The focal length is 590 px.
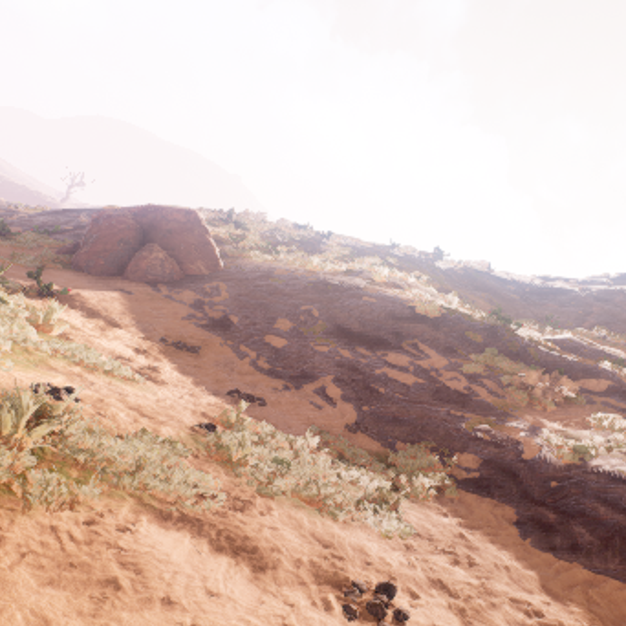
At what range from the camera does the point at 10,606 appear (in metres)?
2.44

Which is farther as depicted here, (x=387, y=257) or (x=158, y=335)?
(x=387, y=257)

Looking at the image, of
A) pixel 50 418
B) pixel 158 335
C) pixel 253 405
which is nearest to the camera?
pixel 50 418

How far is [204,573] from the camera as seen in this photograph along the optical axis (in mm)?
3383

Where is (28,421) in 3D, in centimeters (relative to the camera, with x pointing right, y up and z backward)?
(-204, -83, -463)

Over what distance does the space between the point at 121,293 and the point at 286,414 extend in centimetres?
720

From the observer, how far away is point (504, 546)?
5830 millimetres

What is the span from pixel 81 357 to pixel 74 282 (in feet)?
23.9

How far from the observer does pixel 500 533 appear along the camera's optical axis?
6176mm

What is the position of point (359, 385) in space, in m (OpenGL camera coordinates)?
(0.91, -1.36, -10.66)

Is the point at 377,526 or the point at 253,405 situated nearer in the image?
the point at 377,526

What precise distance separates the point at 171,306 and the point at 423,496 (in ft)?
30.2

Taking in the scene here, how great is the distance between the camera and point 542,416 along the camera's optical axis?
9822 mm

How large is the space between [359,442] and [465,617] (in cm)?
450

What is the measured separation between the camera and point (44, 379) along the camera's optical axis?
637 centimetres

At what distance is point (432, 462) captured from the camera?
7859mm

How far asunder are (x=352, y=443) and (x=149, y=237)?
445 inches

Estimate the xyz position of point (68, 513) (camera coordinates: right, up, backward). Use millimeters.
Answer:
(-1340, -1143, -3468)

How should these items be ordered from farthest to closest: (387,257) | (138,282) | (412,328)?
1. (387,257)
2. (138,282)
3. (412,328)

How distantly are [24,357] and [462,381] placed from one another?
23.9ft

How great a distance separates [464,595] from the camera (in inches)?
171

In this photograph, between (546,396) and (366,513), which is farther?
(546,396)

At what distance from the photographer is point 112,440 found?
4.87 metres
